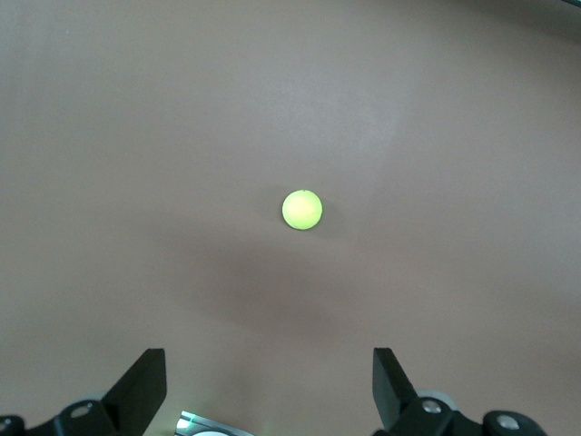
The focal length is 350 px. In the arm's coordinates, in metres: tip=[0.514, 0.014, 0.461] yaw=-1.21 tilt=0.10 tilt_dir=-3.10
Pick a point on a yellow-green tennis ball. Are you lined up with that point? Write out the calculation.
Yellow-green tennis ball: pixel (301, 206)
Going straight down, the gripper lands at: (294, 214)
Error right in the image ≈ 0.011 m
Error up in the image ≈ 0.013 m
Image right, in the arm's axes = (cos(yaw), sin(yaw)) = (cos(-1.21), sin(-1.21)) = (0.353, -0.936)
Image up, in the arm's axes = (-sin(yaw), cos(yaw)) = (0.936, 0.353)
Move = error right · image right + error up · image up = 0.011 · (0.353, -0.936) + 0.013 · (0.936, 0.353) = (0.016, -0.006) m
New position = tip + move = (0.514, 0.014) + (0.016, -0.006) = (0.530, 0.008) m
Distance to move = √(0.016² + (-0.006)²) = 0.017 m
Lined up (within 0.02 m)? 0.017 < 0.02, so yes
